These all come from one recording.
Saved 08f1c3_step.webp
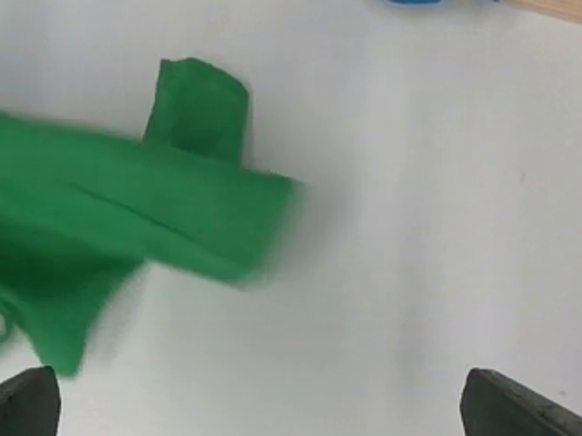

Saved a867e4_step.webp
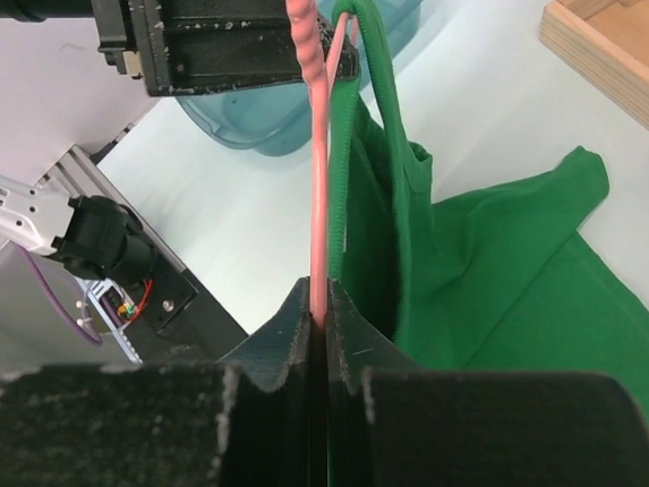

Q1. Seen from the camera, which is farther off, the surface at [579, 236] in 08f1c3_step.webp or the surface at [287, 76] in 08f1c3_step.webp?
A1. the surface at [287, 76] in 08f1c3_step.webp

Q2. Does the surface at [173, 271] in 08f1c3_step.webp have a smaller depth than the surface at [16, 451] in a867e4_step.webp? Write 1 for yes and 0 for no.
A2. 0

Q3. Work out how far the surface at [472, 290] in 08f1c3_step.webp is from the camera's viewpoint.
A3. 16.8 in

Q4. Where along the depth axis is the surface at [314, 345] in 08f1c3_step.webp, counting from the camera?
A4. 17.5 in

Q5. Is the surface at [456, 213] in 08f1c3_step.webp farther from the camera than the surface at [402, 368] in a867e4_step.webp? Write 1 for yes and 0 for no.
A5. 1

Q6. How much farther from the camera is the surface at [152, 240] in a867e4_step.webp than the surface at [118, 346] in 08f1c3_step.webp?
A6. 5.6 in

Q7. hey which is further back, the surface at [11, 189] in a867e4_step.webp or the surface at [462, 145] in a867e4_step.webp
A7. the surface at [462, 145] in a867e4_step.webp

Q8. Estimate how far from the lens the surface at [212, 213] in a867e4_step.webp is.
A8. 24.0 in

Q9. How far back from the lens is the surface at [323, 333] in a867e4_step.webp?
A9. 4.1 in

